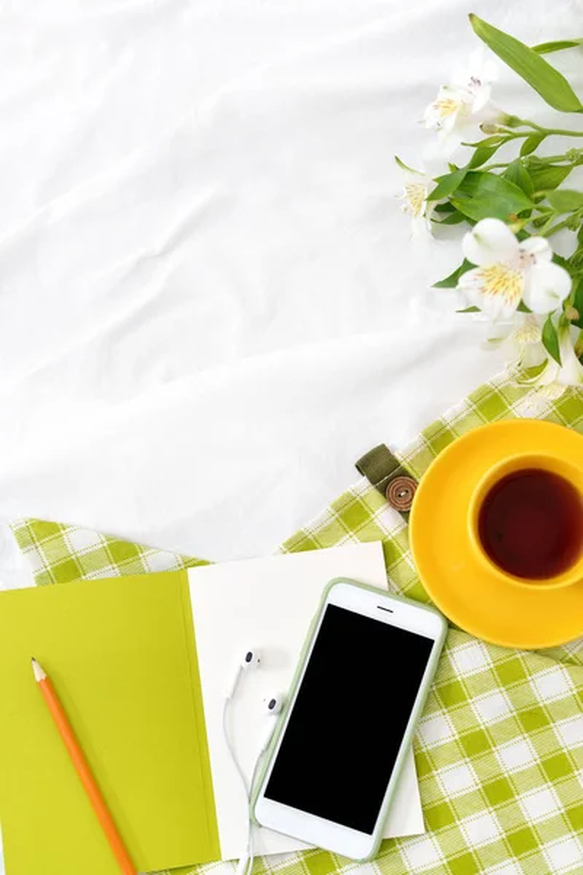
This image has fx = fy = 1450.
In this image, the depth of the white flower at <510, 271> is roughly 27.7 inches.
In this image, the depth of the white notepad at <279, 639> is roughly 32.9 inches.
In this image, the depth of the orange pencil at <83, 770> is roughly 32.2 inches.
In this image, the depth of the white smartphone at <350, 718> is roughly 32.4 inches.
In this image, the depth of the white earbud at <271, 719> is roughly 32.5 inches.
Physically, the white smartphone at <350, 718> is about 5.8 inches in length.
